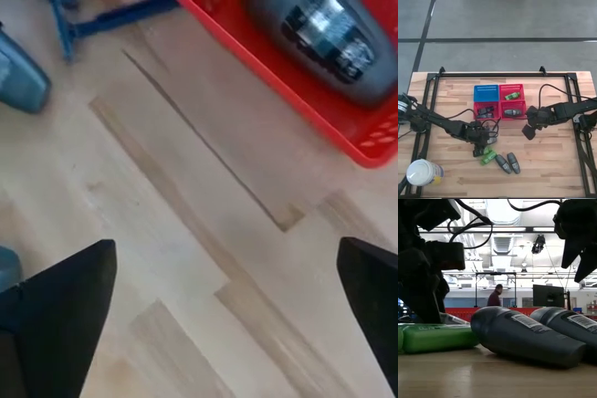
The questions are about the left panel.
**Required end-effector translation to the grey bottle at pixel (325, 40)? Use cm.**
Right by 5.3 cm, up by 6.7 cm, forward by 10.5 cm

